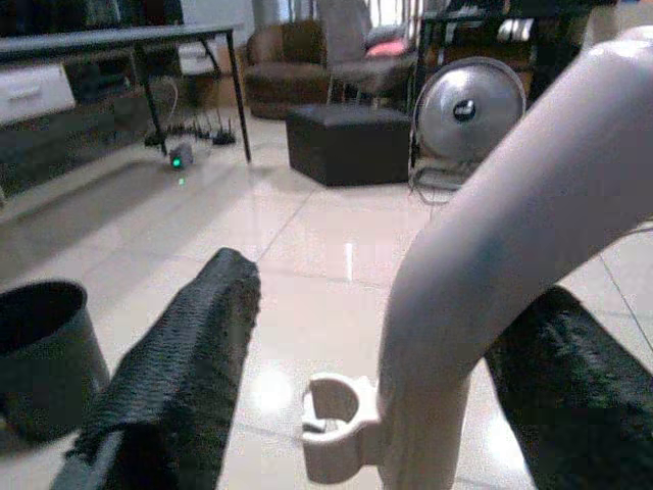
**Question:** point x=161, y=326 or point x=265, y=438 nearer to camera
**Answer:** Point x=161, y=326 is nearer.

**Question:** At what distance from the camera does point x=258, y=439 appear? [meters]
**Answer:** Its depth is about 0.849 metres.

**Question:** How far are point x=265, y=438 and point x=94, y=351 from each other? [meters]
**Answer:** Looks like 0.431 metres.

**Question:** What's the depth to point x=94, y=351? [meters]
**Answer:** Estimated at 0.923 metres.

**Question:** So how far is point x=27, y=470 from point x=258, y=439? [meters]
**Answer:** Just about 0.505 metres.

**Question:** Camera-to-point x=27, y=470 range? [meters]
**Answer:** It's roughly 0.885 metres from the lens.

